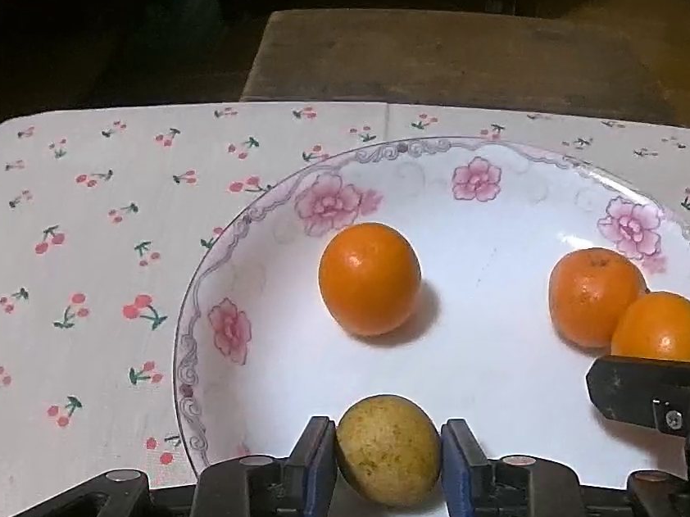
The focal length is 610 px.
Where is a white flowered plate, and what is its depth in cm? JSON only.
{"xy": [488, 216], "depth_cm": 23.5}
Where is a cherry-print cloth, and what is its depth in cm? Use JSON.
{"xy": [2, 368], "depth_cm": 19.0}
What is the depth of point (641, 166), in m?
0.272
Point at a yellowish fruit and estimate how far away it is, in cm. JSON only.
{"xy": [388, 449], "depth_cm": 14.7}
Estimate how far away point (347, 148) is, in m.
0.279
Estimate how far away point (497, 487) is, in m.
0.110
